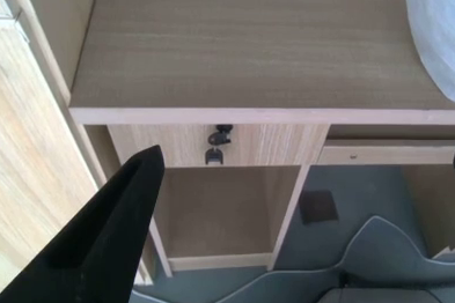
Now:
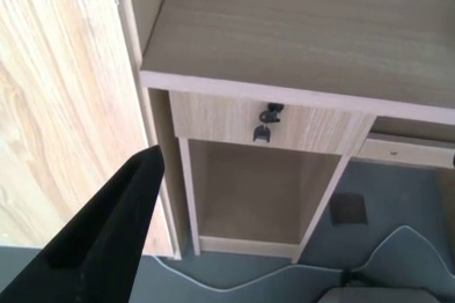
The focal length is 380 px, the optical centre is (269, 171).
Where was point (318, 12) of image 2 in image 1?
[258, 20]
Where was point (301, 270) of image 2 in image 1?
[279, 276]
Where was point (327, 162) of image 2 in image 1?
[287, 172]
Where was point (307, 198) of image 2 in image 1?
[274, 205]
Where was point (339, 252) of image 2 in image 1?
[314, 253]
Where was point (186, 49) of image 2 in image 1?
[119, 77]
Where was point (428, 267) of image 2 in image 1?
[402, 255]
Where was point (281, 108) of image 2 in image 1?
[230, 128]
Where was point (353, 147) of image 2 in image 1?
[311, 156]
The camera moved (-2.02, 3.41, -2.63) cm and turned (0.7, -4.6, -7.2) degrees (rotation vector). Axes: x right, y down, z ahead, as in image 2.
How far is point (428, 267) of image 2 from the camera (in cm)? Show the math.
In image 1: (402, 255)
Lens distortion: small
Without the rotation = (402, 255) rotated by (-0.7, 4.6, 7.2) degrees = (425, 281)
Shift in y = 281 - 267 = 14 px
Pixels from centre = 281 - 171 = 110 px
Depth = (focal length * move down - pixels from centre * move ahead) / shift = (380 * 3.41 - 110 * (-2.63)) / 14 = (1295.8 - (-289.3)) / 14 = 1585.1 / 14 = 113.2 cm
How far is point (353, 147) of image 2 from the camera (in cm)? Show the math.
In image 1: (311, 156)
Lens distortion: small
Without the rotation = (311, 156) rotated by (-0.7, 4.6, 7.2) degrees = (343, 168)
Shift in y = 168 - 147 = 21 px
Pixels from centre = 168 - 171 = -3 px
Depth = (focal length * move down - pixels from centre * move ahead) / shift = (380 * 3.41 - (-3) * (-2.63)) / 21 = (1295.8 - 7.89) / 21 = 1287.91 / 21 = 61.3 cm
